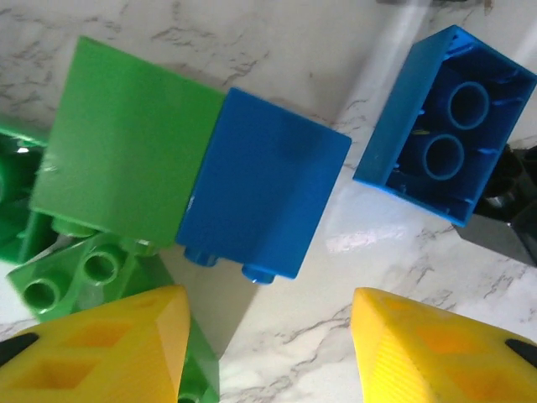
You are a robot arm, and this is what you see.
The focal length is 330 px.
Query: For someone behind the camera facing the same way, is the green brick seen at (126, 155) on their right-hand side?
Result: no
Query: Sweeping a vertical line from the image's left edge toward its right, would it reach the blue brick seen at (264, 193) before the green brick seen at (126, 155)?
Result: no
